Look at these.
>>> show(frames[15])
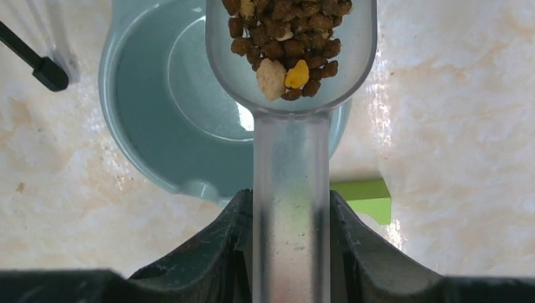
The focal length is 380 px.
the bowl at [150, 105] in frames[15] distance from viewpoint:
243 mm.
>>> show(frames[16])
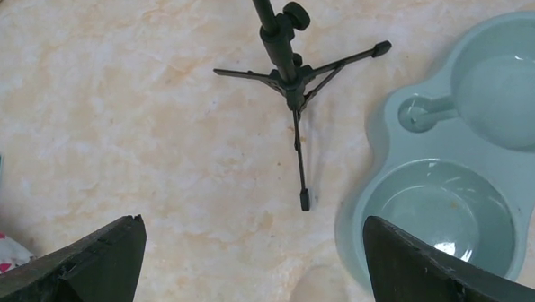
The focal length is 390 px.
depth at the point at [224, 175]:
423 mm.
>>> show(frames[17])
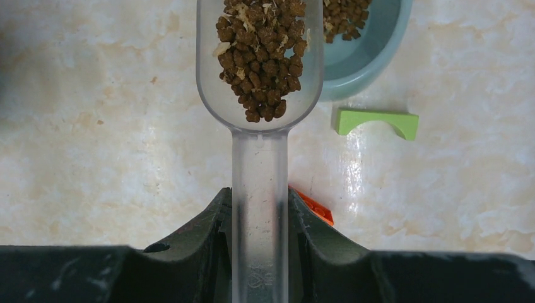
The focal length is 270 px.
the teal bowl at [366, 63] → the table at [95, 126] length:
313 mm.
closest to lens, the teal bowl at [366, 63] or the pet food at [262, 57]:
The pet food.
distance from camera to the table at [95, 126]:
329 mm.
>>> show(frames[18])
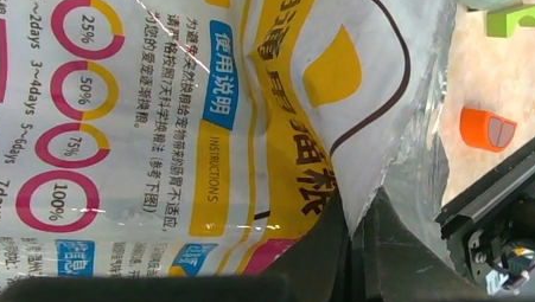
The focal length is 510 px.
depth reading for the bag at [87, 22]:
237 mm.
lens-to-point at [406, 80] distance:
121 mm.
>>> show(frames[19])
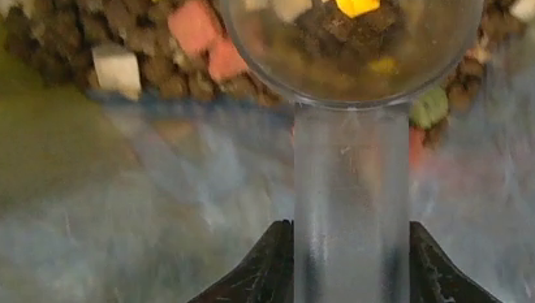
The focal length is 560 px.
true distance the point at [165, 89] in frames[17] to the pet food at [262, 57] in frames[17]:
227 mm.
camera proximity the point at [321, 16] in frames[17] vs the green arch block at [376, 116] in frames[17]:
The point at [321, 16] in frames[17].
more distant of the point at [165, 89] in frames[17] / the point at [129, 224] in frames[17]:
The point at [129, 224] in frames[17].
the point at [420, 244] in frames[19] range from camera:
120 mm.
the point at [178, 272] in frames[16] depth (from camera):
409 mm.
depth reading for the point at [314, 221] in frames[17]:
95 mm.
